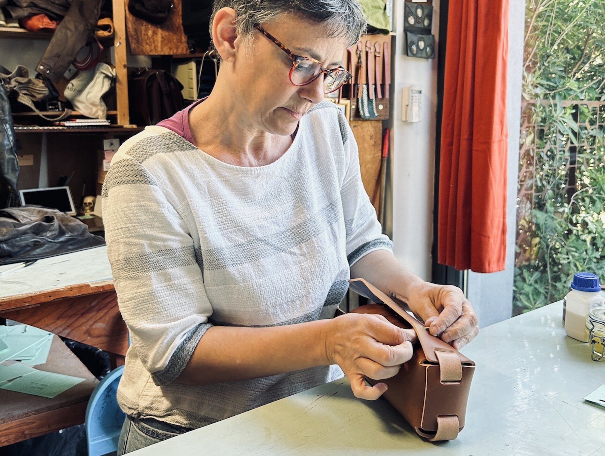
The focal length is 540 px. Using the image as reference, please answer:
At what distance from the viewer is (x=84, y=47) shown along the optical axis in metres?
3.65

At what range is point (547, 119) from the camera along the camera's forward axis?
9.25 ft

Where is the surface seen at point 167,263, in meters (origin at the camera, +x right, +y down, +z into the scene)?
(-0.25, 0.06, 1.00)

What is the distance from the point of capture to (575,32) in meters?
2.62

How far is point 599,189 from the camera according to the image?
8.67 ft

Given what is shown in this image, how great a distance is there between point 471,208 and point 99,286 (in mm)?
1768

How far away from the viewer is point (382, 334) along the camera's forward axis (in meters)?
0.90

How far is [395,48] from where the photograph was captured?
306 centimetres

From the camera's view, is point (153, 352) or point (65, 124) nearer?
point (153, 352)

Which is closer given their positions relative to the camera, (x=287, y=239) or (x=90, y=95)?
(x=287, y=239)

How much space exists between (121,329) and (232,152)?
0.99 m

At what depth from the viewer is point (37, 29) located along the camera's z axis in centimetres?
333

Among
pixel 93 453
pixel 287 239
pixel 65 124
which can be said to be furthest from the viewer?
pixel 65 124

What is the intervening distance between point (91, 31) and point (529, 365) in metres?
3.28

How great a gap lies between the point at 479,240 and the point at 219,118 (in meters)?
1.83

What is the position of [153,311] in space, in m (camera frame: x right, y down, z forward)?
(-0.27, 0.15, 0.98)

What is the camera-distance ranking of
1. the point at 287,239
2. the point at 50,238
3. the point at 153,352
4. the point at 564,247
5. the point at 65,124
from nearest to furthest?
the point at 153,352 < the point at 287,239 < the point at 50,238 < the point at 564,247 < the point at 65,124

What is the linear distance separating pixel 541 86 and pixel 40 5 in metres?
2.92

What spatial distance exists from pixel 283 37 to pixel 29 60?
3.30 m

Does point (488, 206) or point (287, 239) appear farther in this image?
point (488, 206)

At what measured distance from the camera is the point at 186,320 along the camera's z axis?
3.28 ft

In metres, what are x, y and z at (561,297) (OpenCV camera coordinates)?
(1.32, 0.36, 2.78)

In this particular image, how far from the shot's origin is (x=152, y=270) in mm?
982
